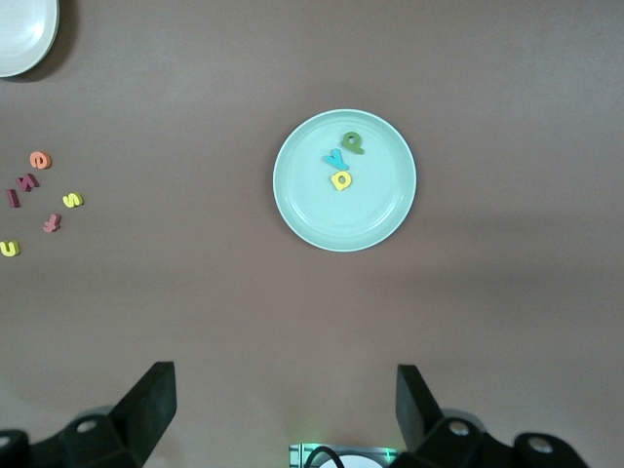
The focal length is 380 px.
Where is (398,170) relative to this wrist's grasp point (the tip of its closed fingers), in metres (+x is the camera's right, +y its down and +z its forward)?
(0.129, -0.152, 0.370)

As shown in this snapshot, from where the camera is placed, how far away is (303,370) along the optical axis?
636 mm

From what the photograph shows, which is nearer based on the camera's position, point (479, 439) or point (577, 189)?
point (479, 439)

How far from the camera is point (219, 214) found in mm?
573

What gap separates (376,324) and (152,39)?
0.531m

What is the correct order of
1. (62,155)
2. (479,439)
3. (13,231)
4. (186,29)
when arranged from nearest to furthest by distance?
(479,439), (186,29), (62,155), (13,231)

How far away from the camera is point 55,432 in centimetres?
70.0

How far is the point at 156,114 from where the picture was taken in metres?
0.538

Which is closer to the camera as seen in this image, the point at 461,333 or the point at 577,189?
the point at 577,189

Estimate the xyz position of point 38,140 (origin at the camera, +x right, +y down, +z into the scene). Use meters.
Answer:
(-0.412, -0.141, 0.557)

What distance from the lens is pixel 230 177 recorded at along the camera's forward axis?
21.95 inches

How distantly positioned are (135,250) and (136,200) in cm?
8.1

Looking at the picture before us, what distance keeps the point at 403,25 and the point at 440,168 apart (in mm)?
195

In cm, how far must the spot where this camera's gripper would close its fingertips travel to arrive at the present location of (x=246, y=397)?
55.1

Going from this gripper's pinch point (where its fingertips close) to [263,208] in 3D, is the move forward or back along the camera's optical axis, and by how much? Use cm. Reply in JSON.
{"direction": "forward", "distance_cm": 40.3}

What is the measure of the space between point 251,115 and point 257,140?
0.036m

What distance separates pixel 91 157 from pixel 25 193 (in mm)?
127

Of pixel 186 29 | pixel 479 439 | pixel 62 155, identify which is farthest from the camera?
pixel 62 155

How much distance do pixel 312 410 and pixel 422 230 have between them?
366 mm

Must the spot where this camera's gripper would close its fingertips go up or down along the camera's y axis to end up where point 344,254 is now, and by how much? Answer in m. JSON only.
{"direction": "up", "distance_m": 0.030}

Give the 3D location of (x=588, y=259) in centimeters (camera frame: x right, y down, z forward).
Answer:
(41.0, 3.6, 56.0)

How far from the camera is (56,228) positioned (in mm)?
588

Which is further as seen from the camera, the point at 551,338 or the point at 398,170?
the point at 551,338

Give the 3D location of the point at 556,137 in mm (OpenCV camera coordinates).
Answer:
(335, -135, 518)

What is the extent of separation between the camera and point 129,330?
2.085 feet

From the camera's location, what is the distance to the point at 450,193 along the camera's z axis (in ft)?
1.790

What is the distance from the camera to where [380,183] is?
1.785ft
